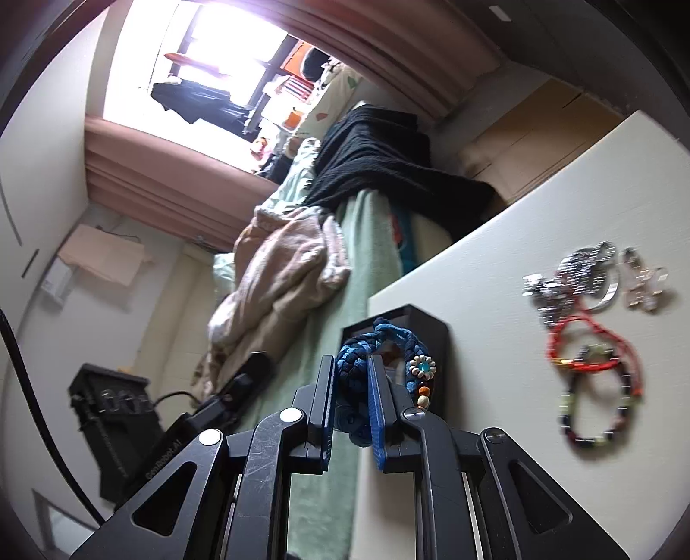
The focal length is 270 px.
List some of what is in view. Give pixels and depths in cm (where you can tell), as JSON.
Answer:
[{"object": "table", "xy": [495, 387], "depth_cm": 17.6}, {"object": "blue braided bracelet", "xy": [357, 344]}, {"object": "black box", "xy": [426, 327], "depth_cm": 22.0}]

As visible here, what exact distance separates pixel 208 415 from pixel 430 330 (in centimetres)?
18.2

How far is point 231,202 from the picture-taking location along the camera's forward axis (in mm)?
1782

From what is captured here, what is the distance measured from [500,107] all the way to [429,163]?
49.6cm

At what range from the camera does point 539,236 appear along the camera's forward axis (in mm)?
183

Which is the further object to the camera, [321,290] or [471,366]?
[321,290]

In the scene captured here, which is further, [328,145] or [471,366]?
[328,145]

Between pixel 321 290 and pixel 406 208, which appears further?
pixel 406 208

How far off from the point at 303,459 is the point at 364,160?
717 millimetres

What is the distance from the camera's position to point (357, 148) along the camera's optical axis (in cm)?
71.3

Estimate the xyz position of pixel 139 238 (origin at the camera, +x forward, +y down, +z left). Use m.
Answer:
(1.838, -0.528, 1.925)

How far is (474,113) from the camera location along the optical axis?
987 millimetres

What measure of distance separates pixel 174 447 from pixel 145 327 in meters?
2.332

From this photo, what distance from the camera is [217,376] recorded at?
3.094 ft

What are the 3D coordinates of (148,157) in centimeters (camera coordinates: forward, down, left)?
(132.6, -101.2, 146.6)

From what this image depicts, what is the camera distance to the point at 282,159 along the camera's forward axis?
1.590 meters

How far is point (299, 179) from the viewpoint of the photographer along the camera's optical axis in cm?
105.7

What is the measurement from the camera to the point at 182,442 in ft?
0.310
